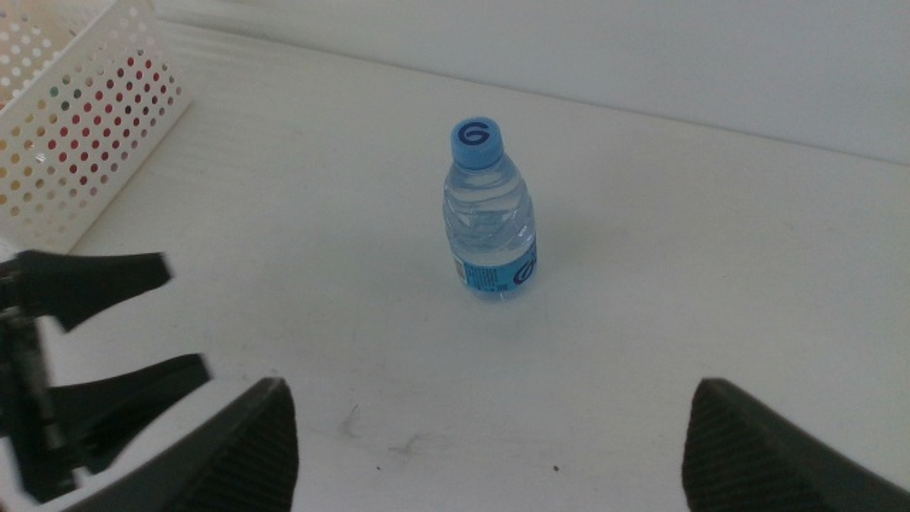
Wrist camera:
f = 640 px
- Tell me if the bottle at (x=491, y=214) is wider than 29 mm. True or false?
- True
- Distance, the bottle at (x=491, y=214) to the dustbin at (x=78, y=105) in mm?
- 376 mm
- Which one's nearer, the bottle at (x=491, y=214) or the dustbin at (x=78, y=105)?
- The bottle
